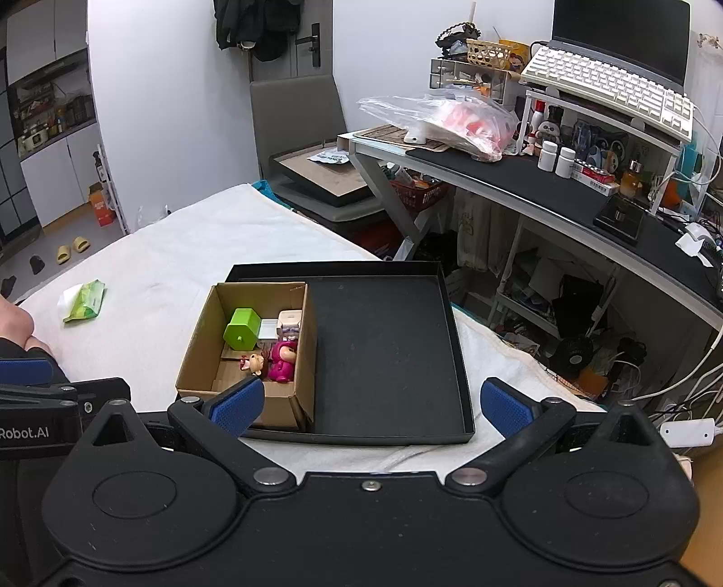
Between point column 448, row 263 and point column 349, row 491, which is nearer the lens? Reply in plain English. Pretty sure it's point column 349, row 491.
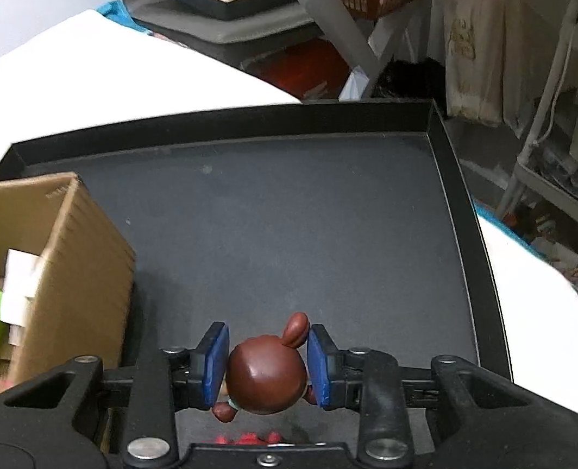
Between point column 577, row 153 and point column 169, row 223, which is nearer the lens? Reply in plain English. Pretty sure it's point column 169, row 223.
